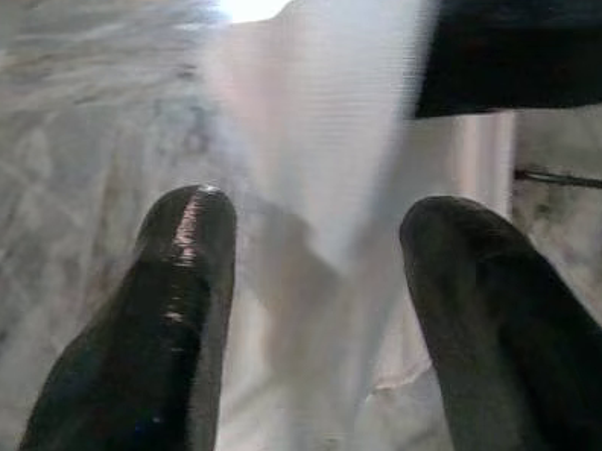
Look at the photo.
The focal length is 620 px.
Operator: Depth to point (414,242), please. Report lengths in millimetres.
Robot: The camera is 96 mm from point (414,242).
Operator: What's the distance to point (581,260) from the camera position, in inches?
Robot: Roughly 45.7 in from the viewpoint.
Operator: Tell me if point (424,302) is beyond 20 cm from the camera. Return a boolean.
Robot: false
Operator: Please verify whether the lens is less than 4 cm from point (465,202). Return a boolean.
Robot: false
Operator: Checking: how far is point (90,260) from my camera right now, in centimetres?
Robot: 110.6 cm, roughly.
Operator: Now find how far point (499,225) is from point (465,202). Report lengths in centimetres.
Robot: My estimate is 1.0 cm.
